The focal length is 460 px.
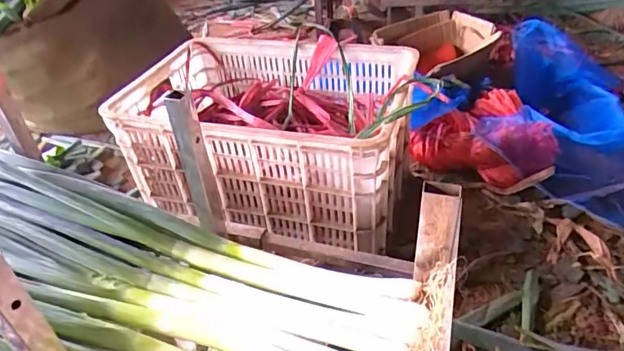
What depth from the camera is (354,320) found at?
54.7cm

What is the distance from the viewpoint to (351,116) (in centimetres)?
94.7

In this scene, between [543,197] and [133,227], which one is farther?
[543,197]

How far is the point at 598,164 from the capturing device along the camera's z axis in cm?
107.1

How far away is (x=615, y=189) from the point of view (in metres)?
1.001

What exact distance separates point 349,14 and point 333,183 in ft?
4.246

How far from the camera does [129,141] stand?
807 millimetres

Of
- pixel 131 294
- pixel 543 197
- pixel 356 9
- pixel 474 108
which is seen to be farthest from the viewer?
pixel 356 9

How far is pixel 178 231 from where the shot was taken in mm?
623

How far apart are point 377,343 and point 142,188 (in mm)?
576

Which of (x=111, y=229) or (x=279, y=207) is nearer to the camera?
(x=111, y=229)

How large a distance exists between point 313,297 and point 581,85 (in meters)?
1.046

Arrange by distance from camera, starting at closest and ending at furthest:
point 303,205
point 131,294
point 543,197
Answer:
point 131,294 < point 303,205 < point 543,197

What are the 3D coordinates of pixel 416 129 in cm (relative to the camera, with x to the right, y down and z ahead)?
(23.7, -10.5, 104.5)

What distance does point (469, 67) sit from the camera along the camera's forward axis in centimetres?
122.6

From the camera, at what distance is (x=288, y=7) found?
5.373ft

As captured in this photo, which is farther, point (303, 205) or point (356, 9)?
point (356, 9)

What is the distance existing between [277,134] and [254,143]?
0.162 feet

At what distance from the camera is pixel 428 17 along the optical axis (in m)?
1.354

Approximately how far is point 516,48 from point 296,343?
127.1cm

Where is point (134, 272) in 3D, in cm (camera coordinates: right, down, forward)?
(-22.7, 12.4, 59.1)

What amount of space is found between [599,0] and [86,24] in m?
1.639

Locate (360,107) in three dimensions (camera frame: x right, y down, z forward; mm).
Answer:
(101, -142, 964)
